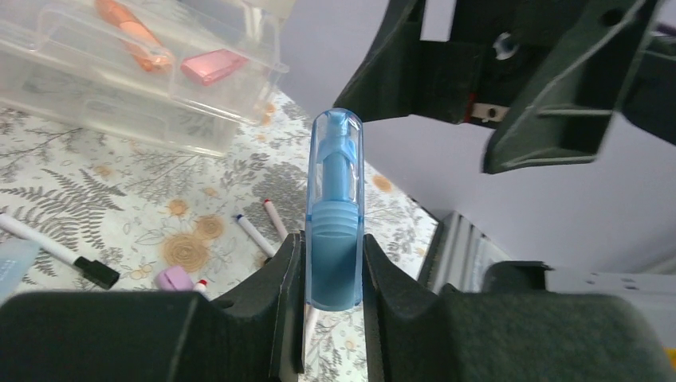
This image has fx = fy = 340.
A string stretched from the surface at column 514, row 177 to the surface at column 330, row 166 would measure 58.5 cm.
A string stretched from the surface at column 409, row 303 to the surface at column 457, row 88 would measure 18.2 cm.
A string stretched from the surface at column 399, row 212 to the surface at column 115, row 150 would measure 41.3 cm.
